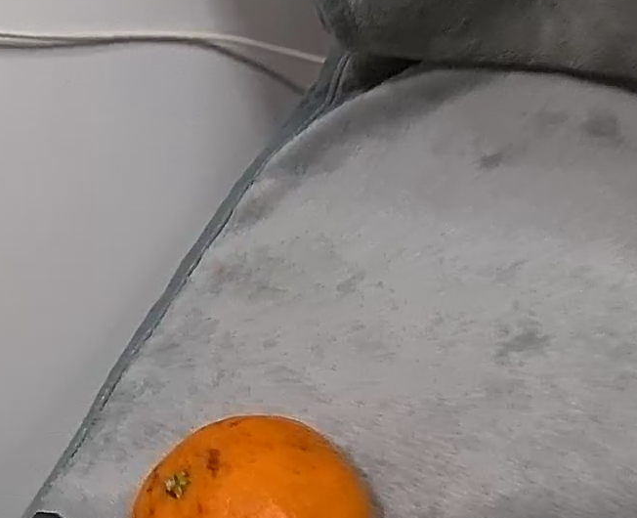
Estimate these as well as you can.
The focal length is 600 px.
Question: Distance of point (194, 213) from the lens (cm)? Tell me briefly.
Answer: The camera is separated from point (194, 213) by 28.0 centimetres.

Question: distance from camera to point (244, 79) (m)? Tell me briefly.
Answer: The distance from the camera to point (244, 79) is 0.279 metres.

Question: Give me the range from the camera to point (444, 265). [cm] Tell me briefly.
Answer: From where the picture was taken, point (444, 265) is about 20.3 centimetres away.

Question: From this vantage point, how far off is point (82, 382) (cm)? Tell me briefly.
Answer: The range from the camera to point (82, 382) is 25.8 centimetres.

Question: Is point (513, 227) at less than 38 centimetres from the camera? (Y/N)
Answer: Y.

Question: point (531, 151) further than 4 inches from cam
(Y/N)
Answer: Y.

